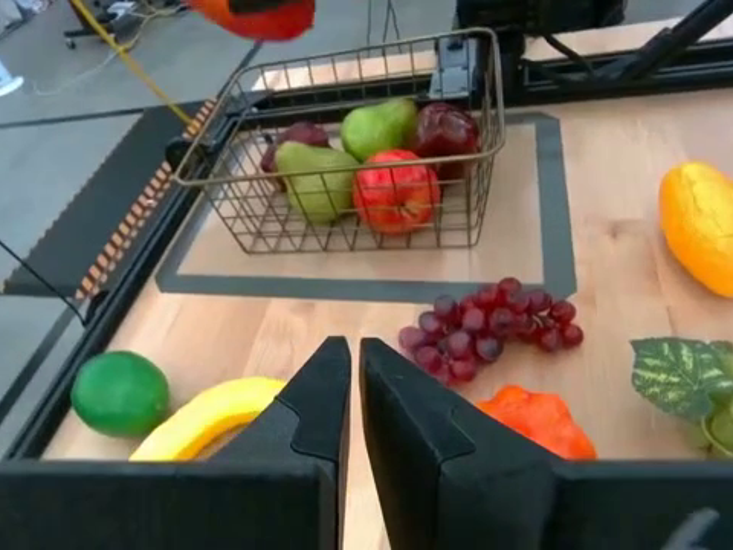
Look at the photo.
> Width of the lime at pixel (121, 394) please. Give it in m.
It measures about 0.073 metres.
> Which of the red apple at pixel (396, 191) and the lime at pixel (121, 394) is the camera farther from?
My answer is the red apple.
